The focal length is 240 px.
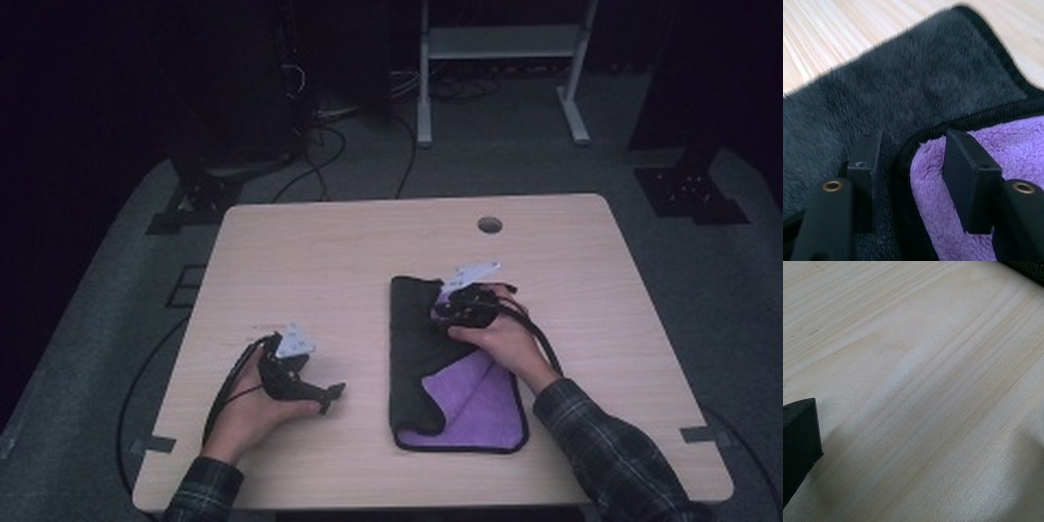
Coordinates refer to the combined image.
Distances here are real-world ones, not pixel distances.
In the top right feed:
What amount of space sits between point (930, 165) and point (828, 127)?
5.6 centimetres

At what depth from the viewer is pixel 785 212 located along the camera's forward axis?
9.6cm

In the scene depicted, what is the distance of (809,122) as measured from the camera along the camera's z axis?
0.11m

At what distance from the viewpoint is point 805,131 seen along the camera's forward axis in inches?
4.42

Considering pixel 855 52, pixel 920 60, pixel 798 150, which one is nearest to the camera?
pixel 798 150

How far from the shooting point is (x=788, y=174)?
104 millimetres

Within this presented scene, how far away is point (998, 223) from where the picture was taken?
2.56 inches

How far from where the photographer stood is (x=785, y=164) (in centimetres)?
10.5

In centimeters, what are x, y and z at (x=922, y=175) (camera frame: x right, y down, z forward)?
(0.3, 1.7, 9.2)

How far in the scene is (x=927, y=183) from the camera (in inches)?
3.59

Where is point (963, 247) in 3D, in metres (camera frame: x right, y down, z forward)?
(0.017, 0.041, 0.084)

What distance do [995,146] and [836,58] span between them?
120 mm

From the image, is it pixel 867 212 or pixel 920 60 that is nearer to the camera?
pixel 867 212

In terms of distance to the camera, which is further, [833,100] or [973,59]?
[973,59]

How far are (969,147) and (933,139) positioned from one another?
0.068 feet

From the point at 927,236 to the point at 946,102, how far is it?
0.240 feet

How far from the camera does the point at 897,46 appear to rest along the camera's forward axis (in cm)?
13.4

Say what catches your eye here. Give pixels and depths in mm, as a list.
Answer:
- cloth (822, 142): 113 mm
